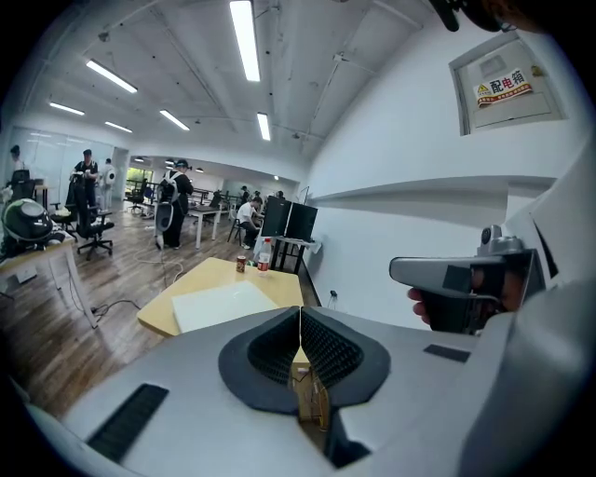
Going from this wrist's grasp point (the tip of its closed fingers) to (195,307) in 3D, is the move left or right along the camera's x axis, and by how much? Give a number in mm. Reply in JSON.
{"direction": "left", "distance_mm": 340}

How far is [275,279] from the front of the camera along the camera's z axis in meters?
0.825

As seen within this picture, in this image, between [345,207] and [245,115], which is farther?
[245,115]

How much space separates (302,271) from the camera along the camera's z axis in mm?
2738

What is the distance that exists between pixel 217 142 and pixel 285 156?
99.24 inches

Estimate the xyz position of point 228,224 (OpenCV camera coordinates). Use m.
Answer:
(-2.552, -0.448, 4.777)

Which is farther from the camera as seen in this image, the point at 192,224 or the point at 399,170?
the point at 192,224

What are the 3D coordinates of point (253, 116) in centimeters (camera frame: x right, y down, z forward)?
(-126.2, -334.9, 311.2)

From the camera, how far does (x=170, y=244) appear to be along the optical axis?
2.014 m

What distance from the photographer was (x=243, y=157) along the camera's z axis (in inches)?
170.65

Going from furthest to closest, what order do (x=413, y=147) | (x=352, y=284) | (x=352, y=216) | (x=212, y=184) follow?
(x=212, y=184) > (x=352, y=216) > (x=352, y=284) > (x=413, y=147)

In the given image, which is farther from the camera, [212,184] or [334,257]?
[212,184]

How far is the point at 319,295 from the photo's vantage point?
182.9 centimetres

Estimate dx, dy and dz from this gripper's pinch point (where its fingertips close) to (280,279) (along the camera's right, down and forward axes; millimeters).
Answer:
(-120, 205, 721)

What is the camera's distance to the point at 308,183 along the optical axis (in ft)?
12.791

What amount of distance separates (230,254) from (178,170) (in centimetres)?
179.4

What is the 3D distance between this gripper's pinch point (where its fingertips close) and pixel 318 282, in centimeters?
201.8

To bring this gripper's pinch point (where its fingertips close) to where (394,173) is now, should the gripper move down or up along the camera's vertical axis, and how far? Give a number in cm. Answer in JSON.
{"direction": "up", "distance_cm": 46.4}

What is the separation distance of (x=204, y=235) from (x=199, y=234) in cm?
94.8

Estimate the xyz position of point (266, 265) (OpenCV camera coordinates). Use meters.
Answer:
(-0.189, 0.161, 0.799)

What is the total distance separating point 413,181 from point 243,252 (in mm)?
2921

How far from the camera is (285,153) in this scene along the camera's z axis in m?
4.453

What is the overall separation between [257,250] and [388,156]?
1951 millimetres

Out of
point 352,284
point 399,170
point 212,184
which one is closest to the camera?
point 399,170

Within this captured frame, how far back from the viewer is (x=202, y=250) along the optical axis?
2377 millimetres

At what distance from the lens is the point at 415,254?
673 mm

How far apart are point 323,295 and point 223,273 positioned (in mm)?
1364
